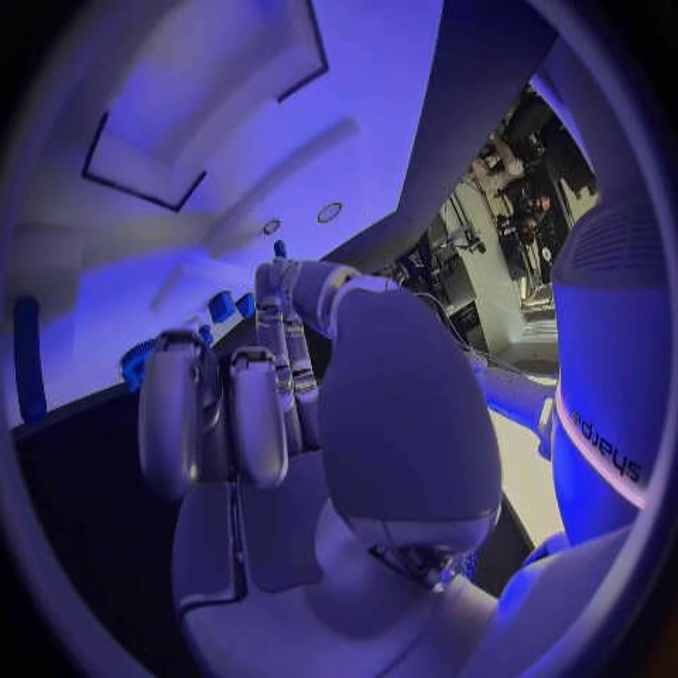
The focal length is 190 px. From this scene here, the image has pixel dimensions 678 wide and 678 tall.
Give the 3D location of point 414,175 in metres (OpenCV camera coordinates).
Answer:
(0.086, -0.139, 0.163)

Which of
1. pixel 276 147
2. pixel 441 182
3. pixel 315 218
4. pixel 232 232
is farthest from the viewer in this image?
pixel 441 182

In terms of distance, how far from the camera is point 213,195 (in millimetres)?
74

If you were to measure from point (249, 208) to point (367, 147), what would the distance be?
0.270ft

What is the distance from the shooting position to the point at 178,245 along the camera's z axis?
0.08 meters

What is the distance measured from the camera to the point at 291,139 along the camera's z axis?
0.232ft

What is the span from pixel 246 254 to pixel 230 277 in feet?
0.09

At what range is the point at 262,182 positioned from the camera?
0.09m

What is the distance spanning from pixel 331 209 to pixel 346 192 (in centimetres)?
1.7

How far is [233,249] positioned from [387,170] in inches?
5.31

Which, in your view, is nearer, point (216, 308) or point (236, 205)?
point (236, 205)

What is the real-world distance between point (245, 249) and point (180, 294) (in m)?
0.06

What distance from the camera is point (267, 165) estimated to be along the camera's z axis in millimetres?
77

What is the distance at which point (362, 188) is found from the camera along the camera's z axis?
14.3 cm

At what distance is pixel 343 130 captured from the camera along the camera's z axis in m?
0.08

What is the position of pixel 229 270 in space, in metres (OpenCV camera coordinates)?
(-0.086, -0.045, 0.139)

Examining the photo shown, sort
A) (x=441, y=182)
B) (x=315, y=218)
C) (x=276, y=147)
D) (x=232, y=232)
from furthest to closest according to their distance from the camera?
(x=441, y=182) > (x=315, y=218) > (x=232, y=232) > (x=276, y=147)

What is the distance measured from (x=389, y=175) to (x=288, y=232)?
99mm

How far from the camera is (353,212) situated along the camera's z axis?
6.83 inches

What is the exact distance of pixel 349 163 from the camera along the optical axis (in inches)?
4.15

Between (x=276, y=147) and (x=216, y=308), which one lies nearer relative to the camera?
(x=276, y=147)

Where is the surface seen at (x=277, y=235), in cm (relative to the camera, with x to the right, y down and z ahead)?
(-4.4, -6.5, 13.5)

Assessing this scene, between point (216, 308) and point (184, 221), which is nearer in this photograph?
point (184, 221)
